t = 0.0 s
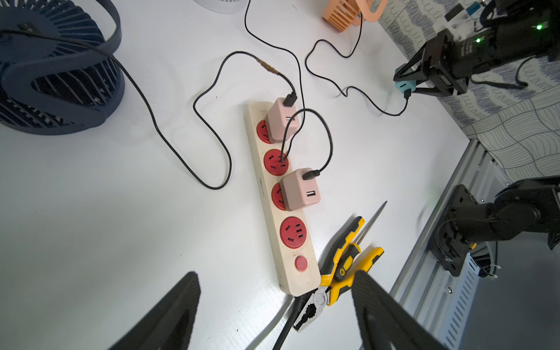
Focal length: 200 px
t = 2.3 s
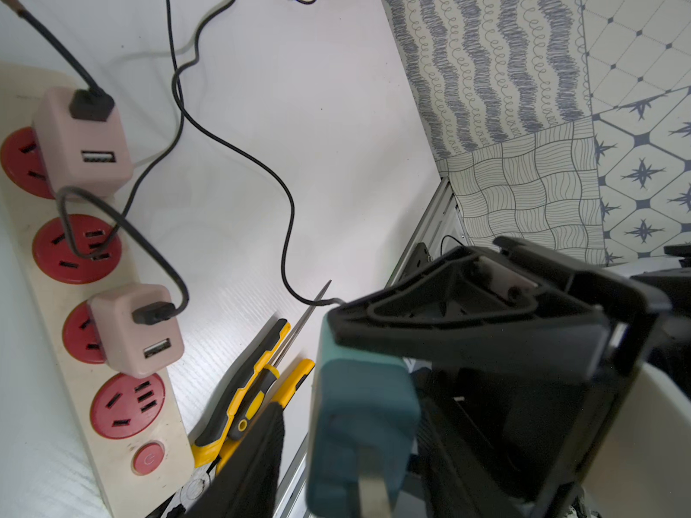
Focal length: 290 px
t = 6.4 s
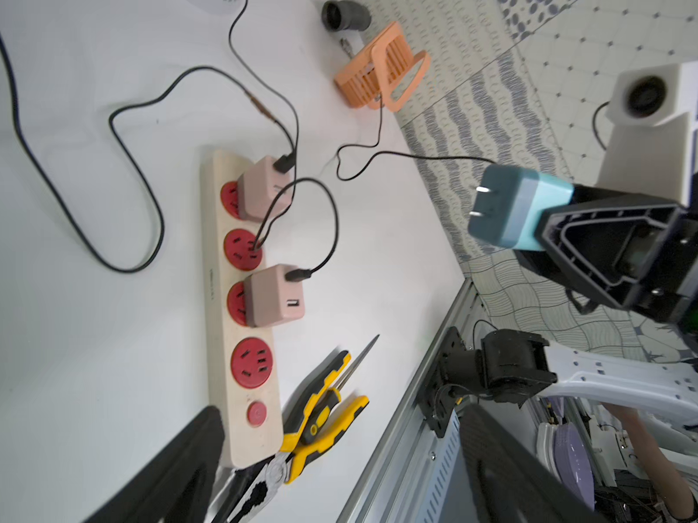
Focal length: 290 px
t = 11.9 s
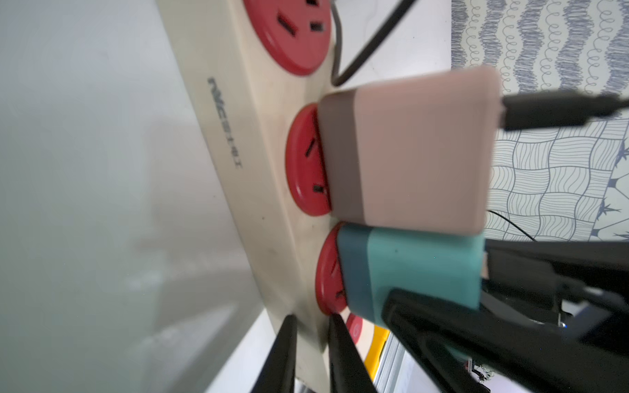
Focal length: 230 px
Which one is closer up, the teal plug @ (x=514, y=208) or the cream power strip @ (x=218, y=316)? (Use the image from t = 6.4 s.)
The teal plug

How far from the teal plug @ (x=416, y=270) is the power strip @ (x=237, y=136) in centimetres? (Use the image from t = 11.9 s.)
Approximately 6.7cm

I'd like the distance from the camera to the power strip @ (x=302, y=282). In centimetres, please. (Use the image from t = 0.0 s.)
Approximately 23.0cm

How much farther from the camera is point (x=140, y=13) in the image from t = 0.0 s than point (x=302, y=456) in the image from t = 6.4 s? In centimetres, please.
4.2cm

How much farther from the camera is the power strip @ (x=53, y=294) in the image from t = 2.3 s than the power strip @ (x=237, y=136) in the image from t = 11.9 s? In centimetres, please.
9.0cm

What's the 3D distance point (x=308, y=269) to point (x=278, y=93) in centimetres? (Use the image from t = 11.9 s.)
Approximately 5.3cm

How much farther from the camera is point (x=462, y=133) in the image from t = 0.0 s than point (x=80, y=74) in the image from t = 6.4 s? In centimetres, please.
30.5cm

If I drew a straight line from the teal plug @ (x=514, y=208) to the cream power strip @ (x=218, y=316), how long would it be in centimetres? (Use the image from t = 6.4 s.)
Approximately 21.5cm

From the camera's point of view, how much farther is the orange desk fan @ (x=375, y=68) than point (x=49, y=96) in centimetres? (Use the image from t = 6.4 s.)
Approximately 23.8cm

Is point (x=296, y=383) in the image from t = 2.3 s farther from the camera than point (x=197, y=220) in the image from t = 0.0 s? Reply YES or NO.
YES

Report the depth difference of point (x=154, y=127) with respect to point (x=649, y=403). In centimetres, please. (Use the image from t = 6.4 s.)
Approximately -14.5cm

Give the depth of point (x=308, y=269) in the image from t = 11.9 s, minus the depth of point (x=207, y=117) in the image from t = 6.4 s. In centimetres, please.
-21.4cm

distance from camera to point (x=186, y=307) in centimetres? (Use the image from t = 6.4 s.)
Approximately 23.1cm

